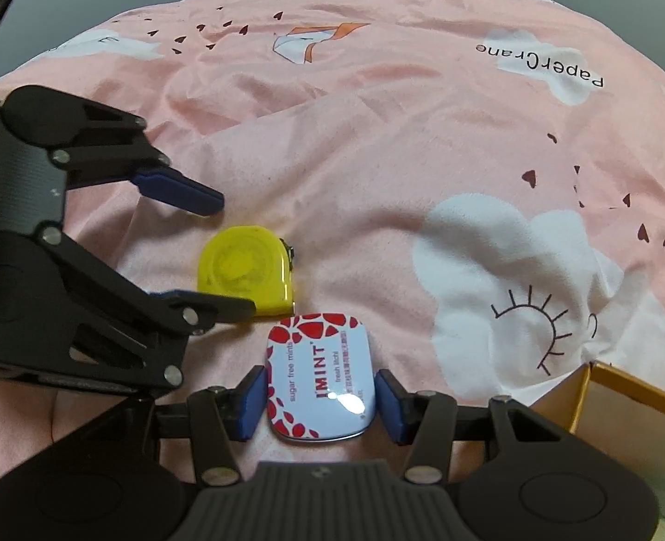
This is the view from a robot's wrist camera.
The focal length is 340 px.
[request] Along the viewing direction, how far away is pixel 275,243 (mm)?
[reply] Approximately 189 millimetres.
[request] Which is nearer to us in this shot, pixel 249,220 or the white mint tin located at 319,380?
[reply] It looks like the white mint tin located at 319,380 is nearer.
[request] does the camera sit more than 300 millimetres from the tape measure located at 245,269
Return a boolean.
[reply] false
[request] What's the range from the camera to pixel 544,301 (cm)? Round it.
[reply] Its depth is about 17 centimetres.
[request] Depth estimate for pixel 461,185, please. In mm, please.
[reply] It's roughly 177 millimetres from the lens.
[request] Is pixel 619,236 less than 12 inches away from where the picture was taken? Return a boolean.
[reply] true
